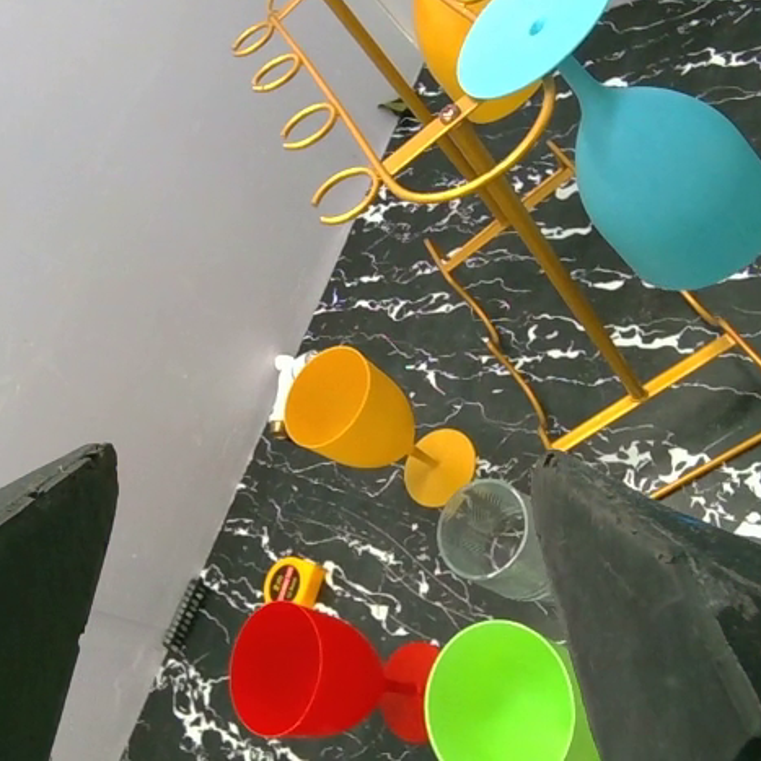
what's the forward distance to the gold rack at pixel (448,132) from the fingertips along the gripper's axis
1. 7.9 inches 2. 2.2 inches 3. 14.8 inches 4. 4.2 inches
1.

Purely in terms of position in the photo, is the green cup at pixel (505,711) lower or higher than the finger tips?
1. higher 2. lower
2.

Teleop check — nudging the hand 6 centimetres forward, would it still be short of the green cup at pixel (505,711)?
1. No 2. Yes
1.

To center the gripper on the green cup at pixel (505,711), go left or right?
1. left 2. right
2.

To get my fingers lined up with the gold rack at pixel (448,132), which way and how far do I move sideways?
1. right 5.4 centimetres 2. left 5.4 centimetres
1.

